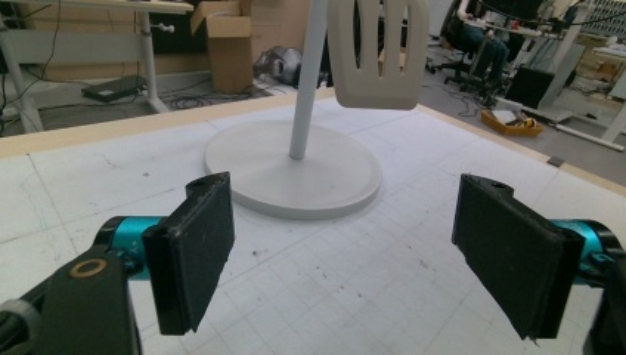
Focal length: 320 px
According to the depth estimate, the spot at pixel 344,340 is 0.2 metres from the camera.
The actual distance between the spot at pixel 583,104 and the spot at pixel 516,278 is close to 4.5 metres.
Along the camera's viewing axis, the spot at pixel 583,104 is 3.4 metres out.
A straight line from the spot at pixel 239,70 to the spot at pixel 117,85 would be 0.8 metres long.
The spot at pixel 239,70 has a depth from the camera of 2.3 metres.
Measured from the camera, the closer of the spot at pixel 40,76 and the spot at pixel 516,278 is the spot at pixel 516,278.
